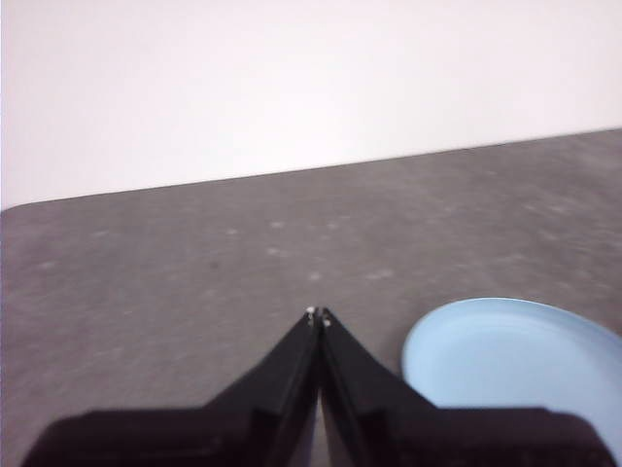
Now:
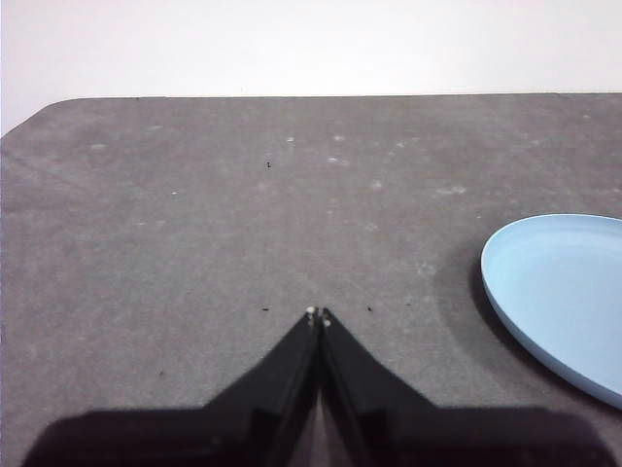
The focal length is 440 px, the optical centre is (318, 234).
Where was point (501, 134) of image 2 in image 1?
[419, 203]
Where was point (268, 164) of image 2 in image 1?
[214, 265]
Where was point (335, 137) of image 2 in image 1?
[274, 224]
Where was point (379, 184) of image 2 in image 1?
[317, 275]
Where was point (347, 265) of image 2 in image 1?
hidden
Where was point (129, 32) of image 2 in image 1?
[65, 139]
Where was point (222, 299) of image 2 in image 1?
hidden
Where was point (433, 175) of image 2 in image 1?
[363, 258]
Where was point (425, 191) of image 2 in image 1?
[357, 277]
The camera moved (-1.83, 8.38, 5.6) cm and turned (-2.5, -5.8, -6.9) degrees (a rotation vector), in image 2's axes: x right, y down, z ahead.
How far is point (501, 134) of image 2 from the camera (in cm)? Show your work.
Same point in image 1: (419, 203)
Lens distortion: small
Corrected for the turn = (419, 203) rotated by (2.5, 5.8, 6.9) degrees = (472, 198)
Disparity in y = 198 - 134 = 64 px
Pixels from centre = 198 - 234 = -36 px
Depth = (focal length * move down - pixels from centre * move ahead) / disparity = (440 * 8.38 - (-36) * 5.6) / 64 = (3687.2 - (-201.6)) / 64 = 3888.8 / 64 = 60.8 cm
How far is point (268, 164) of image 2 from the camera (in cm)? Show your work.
Same point in image 1: (214, 265)
Lens distortion: small
Corrected for the turn = (214, 265) rotated by (2.5, 5.8, 6.9) degrees = (258, 236)
Disparity in y = 236 - 164 = 72 px
Pixels from centre = 236 - 234 = 2 px
Depth = (focal length * move down - pixels from centre * move ahead) / disparity = (440 * 8.38 - 2 * 5.6) / 72 = (3687.2 - 11.2) / 72 = 3676 / 72 = 51.1 cm
